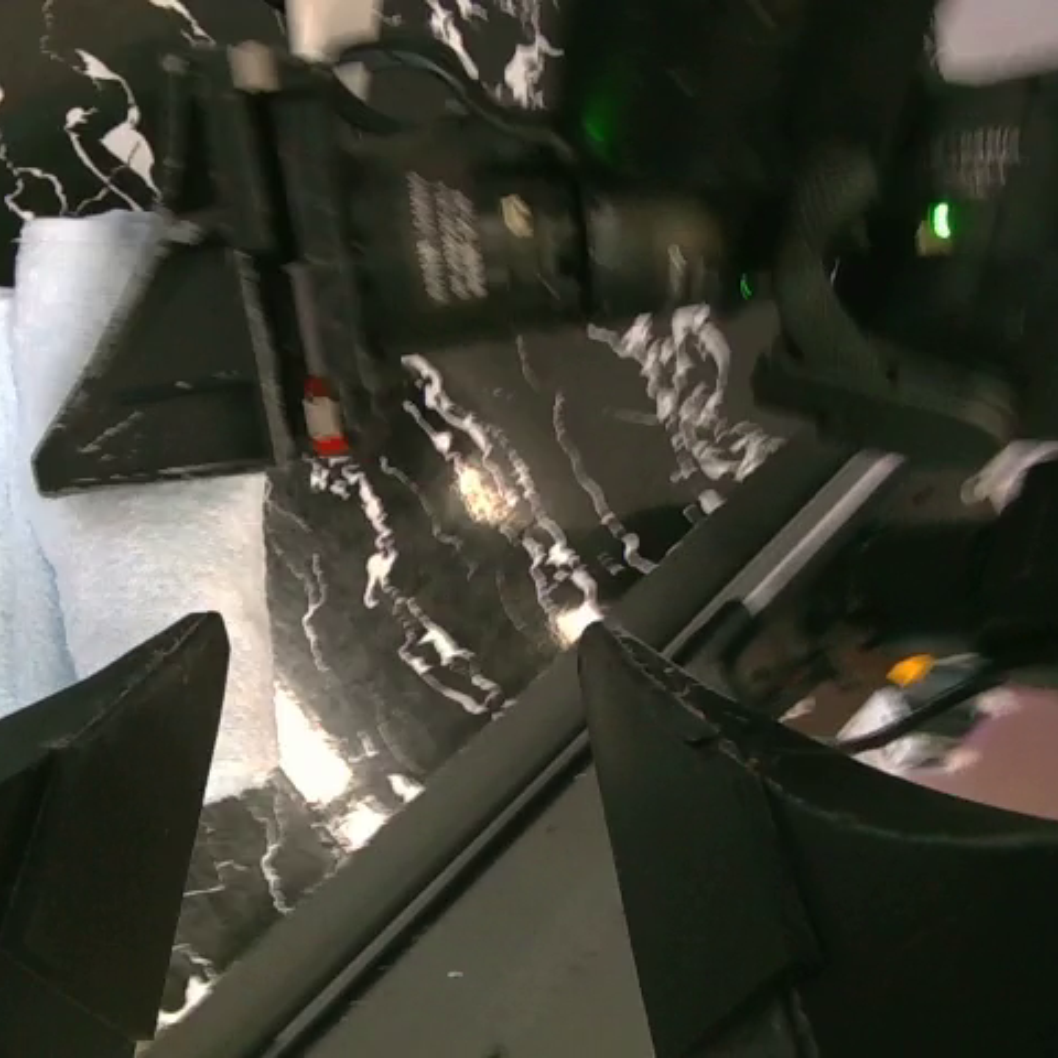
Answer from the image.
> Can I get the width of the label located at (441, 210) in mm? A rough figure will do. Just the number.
15
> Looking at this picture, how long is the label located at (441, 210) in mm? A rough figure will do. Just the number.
28
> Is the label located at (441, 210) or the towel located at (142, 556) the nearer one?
label
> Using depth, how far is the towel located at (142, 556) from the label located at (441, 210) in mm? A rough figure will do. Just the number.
137
